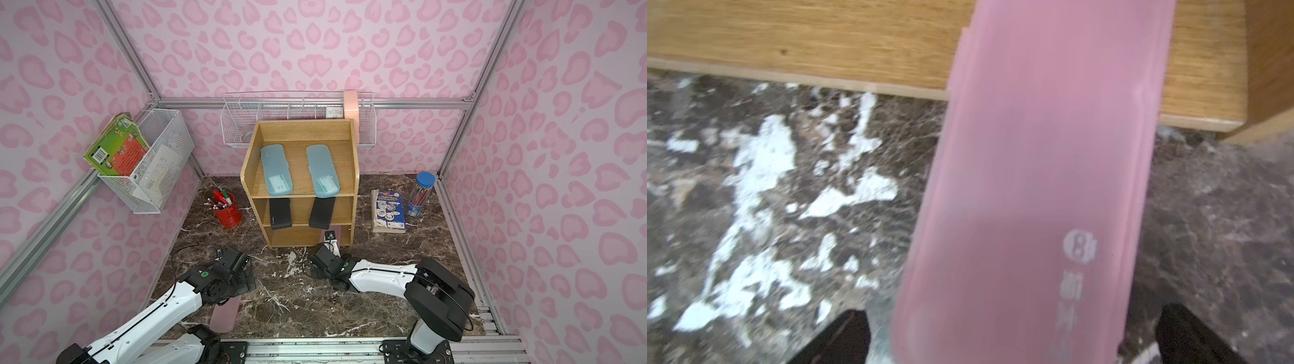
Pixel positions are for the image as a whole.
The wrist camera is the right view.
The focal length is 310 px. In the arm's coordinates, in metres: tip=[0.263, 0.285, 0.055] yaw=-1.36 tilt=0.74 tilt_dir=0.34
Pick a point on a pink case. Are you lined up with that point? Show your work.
Pink case: pixel (1052, 112)
Spot straight below the gripper: (1019, 301)
Error right in the image ≈ 0.015 m
Error up in the image ≈ 0.066 m
Image right, in the arm's axes = (cos(yaw), sin(yaw)) = (cos(-1.36), sin(-1.36)) = (0.209, -0.978)
Image up, in the arm's axes = (-sin(yaw), cos(yaw)) = (0.978, 0.209)
Move = error right * image right + error up * image up = 0.015 * (0.209, -0.978) + 0.066 * (0.978, 0.209) = (0.068, -0.001) m
Target = tip + move = (0.263, 0.285) + (0.068, -0.001) = (0.331, 0.284) m
Distance to move = sqrt(0.068^2 + (-0.001)^2) = 0.068 m
Lined up (within 0.02 m)? 0.068 >= 0.02, so no
